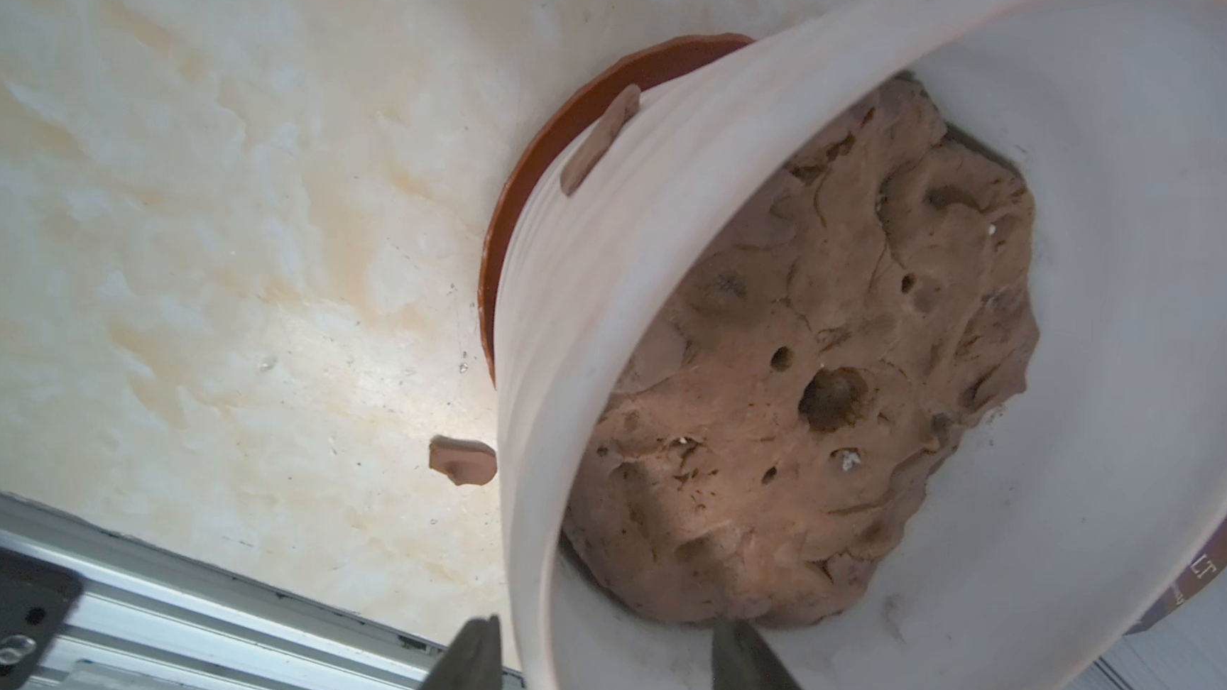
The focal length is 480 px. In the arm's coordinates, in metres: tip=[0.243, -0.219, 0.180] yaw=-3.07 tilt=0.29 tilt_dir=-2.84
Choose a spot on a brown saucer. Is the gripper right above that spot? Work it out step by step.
Brown saucer: at (544, 153)
Spot straight below the gripper: (499, 330)
Offset right in the picture ≈ 0.023 m
Offset up in the picture ≈ 0.080 m
Picture right, in the arm's axes = (cos(yaw), sin(yaw)) = (cos(-3.07), sin(-3.07)) = (-0.997, -0.072)
Picture up, in the arm's axes = (-sin(yaw), cos(yaw)) = (0.072, -0.997)
Move = offset right × picture right + offset up × picture up = 0.023 × (-0.997, -0.072) + 0.080 × (0.072, -0.997) = (-0.017, -0.081) m
Goal = tip + move = (0.243, -0.219) + (-0.017, -0.081) = (0.226, -0.300) m
Distance to move = √((-0.017)² + (-0.081)²) = 0.083 m
Lined up (within 0.02 m)? 0.083 ≥ 0.02, so no
